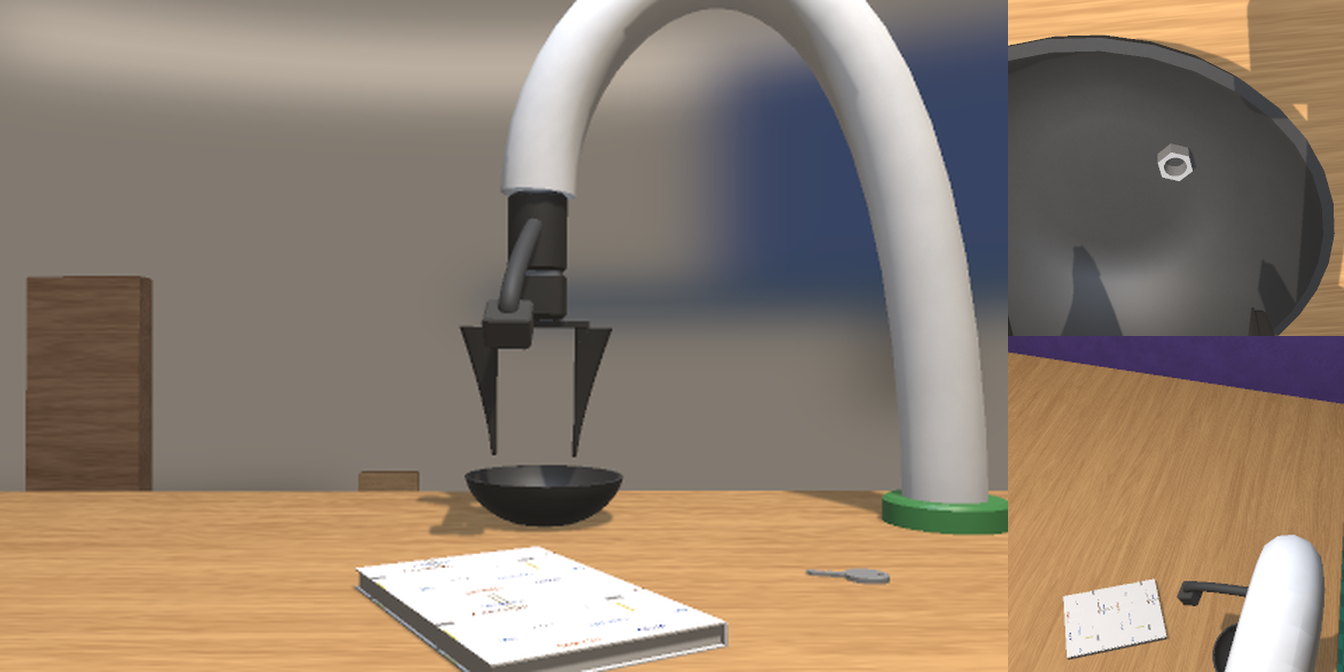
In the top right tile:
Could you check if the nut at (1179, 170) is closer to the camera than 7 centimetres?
No.
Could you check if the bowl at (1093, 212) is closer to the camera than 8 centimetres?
No.
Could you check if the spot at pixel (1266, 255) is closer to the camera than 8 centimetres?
No.
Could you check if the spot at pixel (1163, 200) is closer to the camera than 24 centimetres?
Yes.
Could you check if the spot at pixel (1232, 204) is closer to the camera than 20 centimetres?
Yes.
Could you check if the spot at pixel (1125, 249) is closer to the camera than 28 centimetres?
Yes.
